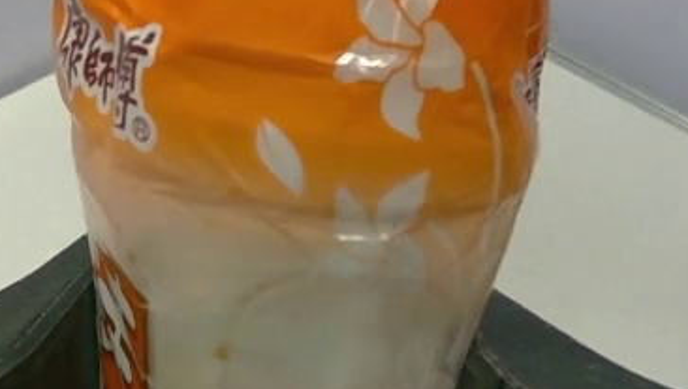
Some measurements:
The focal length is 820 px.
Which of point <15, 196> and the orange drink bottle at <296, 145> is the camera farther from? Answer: point <15, 196>
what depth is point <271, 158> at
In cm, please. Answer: approx. 7.1 centimeters
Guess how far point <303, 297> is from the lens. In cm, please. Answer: approx. 7.8 centimeters
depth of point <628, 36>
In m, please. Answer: approx. 0.920 meters
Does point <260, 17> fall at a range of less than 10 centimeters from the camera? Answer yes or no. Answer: yes
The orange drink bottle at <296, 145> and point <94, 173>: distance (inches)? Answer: approx. 0.9 inches
